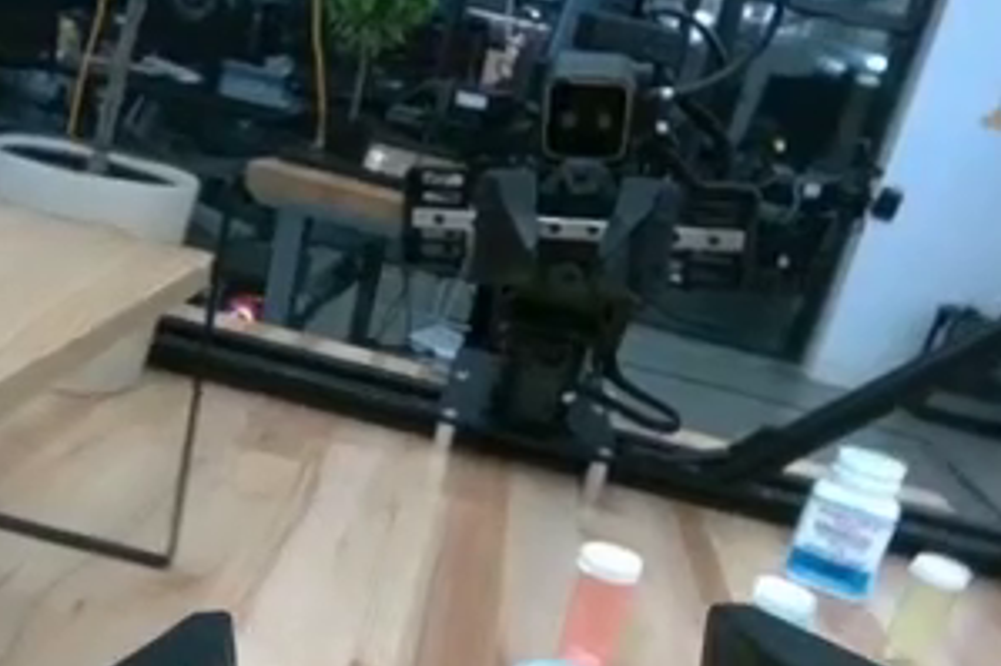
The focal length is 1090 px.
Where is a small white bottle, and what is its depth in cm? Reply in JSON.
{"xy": [852, 510], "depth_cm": 63.3}
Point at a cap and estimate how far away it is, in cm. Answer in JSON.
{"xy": [607, 560], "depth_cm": 46.7}
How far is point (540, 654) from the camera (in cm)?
50.5
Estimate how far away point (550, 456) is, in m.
0.757
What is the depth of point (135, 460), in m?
0.613
